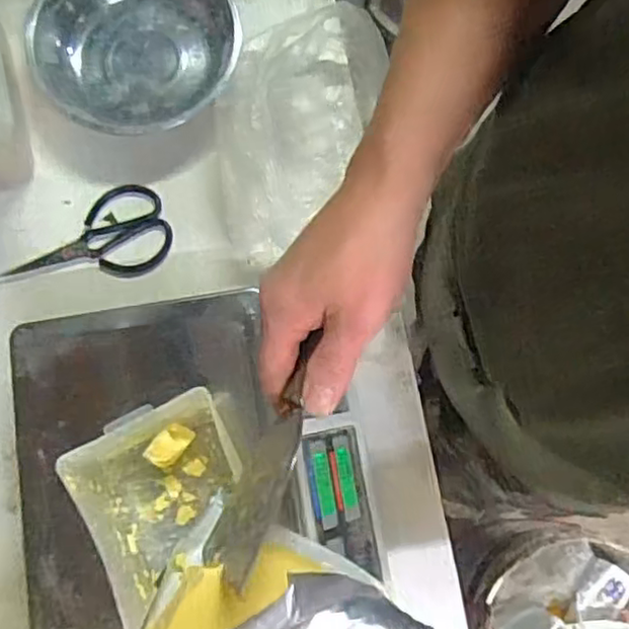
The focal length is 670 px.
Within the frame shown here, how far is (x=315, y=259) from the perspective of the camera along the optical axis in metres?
0.381

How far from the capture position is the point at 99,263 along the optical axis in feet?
2.330

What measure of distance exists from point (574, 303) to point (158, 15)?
625 millimetres

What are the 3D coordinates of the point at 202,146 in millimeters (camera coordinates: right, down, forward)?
(-129, -195, 749)

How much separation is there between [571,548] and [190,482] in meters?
0.767

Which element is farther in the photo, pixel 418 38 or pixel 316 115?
pixel 316 115

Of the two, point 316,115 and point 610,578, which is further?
point 610,578

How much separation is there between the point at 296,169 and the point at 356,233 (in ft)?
1.065

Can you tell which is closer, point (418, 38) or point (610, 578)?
point (418, 38)

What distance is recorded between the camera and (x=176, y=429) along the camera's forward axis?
552 mm

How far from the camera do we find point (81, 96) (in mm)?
722

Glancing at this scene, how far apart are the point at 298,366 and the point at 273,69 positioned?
0.396m

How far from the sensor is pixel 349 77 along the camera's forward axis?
76.3 cm

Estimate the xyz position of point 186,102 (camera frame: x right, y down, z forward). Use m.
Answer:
(-0.148, -0.248, 0.758)

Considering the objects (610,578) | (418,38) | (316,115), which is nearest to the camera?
(418,38)

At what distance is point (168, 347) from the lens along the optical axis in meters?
0.589

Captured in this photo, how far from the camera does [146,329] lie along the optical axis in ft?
1.935

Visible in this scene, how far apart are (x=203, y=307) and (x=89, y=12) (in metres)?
0.404

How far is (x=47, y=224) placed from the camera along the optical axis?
0.714 m

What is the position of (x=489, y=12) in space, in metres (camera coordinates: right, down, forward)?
(0.094, -0.164, 0.354)

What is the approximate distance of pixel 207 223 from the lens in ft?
2.383

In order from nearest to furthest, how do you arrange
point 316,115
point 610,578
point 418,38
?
point 418,38 < point 316,115 < point 610,578

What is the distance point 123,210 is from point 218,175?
0.110 metres
